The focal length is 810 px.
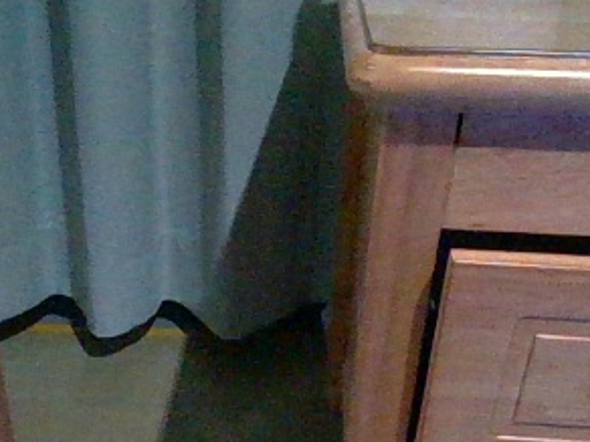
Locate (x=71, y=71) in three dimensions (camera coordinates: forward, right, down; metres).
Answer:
(0.860, -0.234, -0.154)

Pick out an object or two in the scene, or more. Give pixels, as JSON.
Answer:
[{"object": "nightstand", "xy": [564, 35]}]

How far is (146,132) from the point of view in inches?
35.29

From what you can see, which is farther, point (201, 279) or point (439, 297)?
point (201, 279)

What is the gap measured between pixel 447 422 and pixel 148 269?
57.4cm

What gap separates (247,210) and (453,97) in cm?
55.5

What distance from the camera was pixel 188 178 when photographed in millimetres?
936

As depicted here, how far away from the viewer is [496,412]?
1.523ft

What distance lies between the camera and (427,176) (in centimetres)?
40.3

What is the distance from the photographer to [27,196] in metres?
0.945

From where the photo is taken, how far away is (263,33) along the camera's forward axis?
0.827m

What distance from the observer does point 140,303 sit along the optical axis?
98.2 cm

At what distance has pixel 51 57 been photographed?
898 millimetres

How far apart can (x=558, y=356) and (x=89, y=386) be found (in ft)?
2.088

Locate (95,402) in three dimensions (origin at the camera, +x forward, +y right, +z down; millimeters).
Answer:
(907, -230, 210)

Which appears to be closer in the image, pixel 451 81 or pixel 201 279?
pixel 451 81

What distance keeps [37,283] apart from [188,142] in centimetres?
27.8

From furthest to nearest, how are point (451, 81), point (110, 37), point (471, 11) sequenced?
point (110, 37) → point (471, 11) → point (451, 81)
